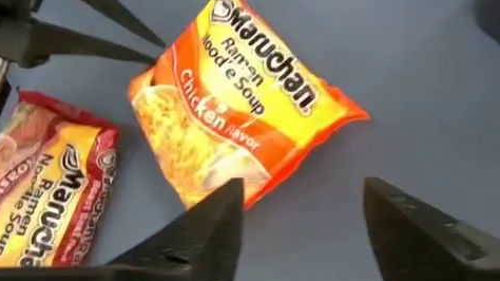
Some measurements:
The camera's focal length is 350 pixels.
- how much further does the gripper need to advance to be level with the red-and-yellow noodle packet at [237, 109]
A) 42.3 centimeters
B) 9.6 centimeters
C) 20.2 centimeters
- B
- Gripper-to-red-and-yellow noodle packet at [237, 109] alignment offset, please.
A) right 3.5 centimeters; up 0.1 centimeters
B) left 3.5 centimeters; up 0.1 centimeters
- B
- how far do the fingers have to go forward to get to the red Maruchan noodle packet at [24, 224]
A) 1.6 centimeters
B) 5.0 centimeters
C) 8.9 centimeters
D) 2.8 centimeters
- C
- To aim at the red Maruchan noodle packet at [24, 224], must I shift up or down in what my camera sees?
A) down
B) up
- A
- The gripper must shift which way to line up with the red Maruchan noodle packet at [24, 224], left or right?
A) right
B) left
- B
